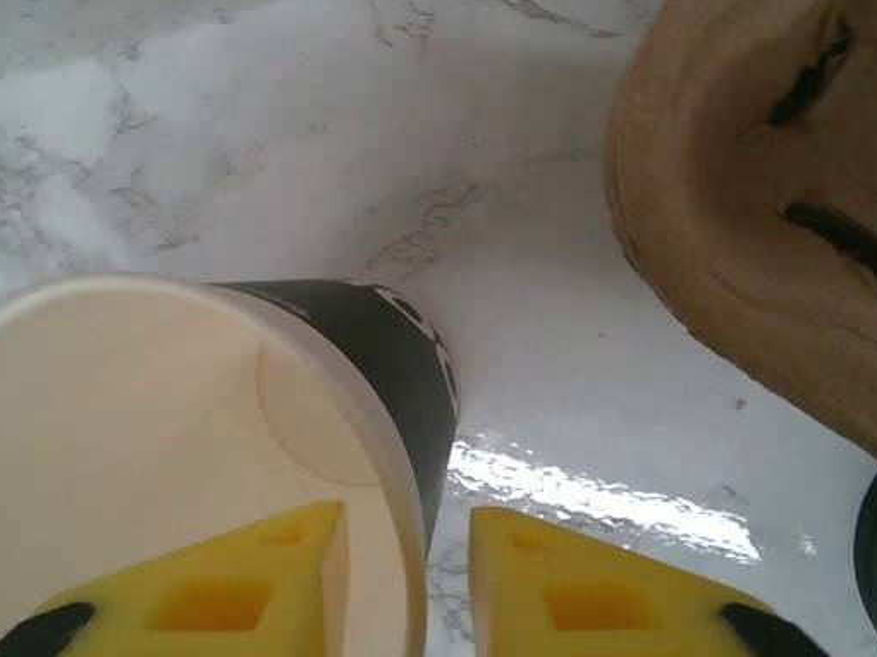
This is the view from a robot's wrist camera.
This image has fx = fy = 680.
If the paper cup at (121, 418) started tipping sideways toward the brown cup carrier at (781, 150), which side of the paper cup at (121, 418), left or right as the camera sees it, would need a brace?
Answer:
right
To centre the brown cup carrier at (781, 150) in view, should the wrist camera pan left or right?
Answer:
right
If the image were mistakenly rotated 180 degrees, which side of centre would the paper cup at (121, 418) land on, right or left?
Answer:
right
